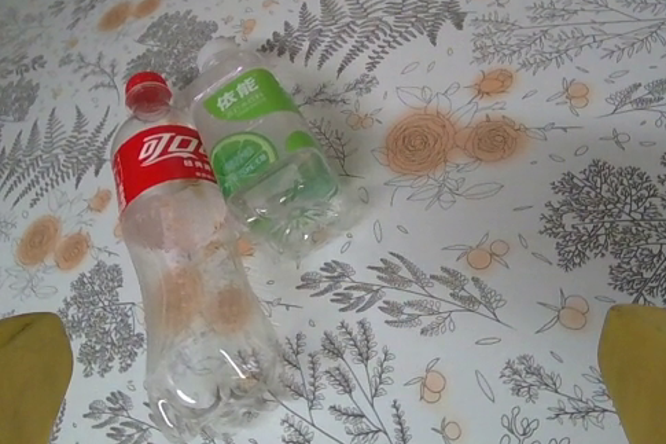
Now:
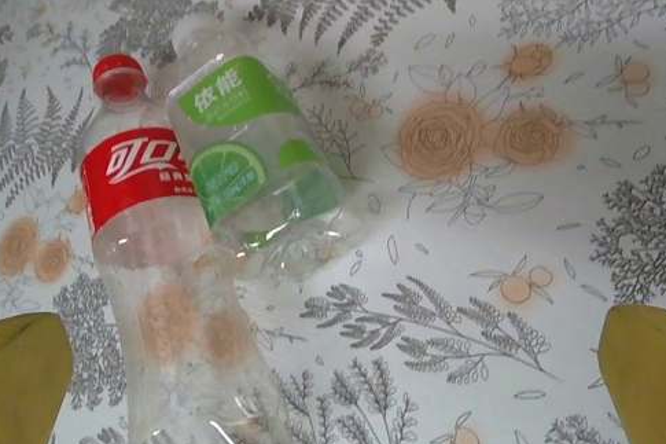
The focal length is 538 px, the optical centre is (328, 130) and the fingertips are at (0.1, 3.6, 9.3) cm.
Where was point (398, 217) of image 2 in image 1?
[383, 205]
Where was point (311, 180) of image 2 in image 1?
[312, 162]
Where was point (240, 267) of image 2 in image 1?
[248, 247]
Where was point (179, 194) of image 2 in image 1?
[199, 178]
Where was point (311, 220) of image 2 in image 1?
[310, 200]
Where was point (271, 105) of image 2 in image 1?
[281, 104]
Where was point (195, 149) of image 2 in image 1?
[216, 139]
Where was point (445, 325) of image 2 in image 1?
[420, 289]
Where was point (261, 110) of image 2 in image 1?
[273, 108]
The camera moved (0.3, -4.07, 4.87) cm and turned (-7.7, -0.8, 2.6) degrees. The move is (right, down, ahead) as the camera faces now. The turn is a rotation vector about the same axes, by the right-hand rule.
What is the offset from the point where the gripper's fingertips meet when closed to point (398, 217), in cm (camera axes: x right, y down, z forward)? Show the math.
Same point in image 1: (383, 205)
Lens distortion: small
Corrected for the turn = (383, 205) rotated by (7.7, 0.8, -2.6) degrees = (392, 130)
Shift in y = 130 − 217 = -87 px
Pixels from centre = 130 − 130 = 0 px
Depth = (focal length × move down − pixels from centre × move ahead) / shift = (538 × (-4.07) − 0 × 4.87) / (-87) = (-2189.66 − 0) / (-87) = -2189.66 / (-87) = 25.2 cm
Right of the camera = (x − centre x) × depth / focal length = (398 − 328) × 25.2 / 538 = 3.3 cm
Down from the camera = (y − centre y) × depth / focal length = (217 − 130) × 25.2 / 538 = 4.1 cm
Offset = (right, down, depth) − fingertips = (3.3, 4.1, 25.2) − (0.1, 3.6, 9.3) = (3.2, 0.5, 15.9) cm
Between the fingers? no
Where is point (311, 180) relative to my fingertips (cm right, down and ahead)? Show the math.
Same point in image 1: (312, 162)
Lens distortion: small
Corrected for the turn = (312, 162) rotated by (7.7, 0.8, -2.6) degrees = (319, 90)
Shift in y = 90 − 180 = -90 px
Pixels from centre = 90 − 130 = -40 px
Depth = (focal length × move down − pixels from centre × move ahead) / shift = (538 × (-4.07) − (-40) × 4.87) / (-90) = (-2189.66 − (-194.8)) / (-90) = -1994.86 / (-90) = 22.2 cm
Right of the camera = (x − centre x) × depth / focal length = (311 − 328) × 22.2 / 538 = -0.7 cm
Down from the camera = (y − centre y) × depth / focal length = (180 − 130) × 22.2 / 538 = 2.1 cm
Offset = (right, down, depth) − fingertips = (-0.7, 2.1, 22.2) − (0.1, 3.6, 9.3) = (-0.8, -1.5, 12.9) cm
Between the fingers? no
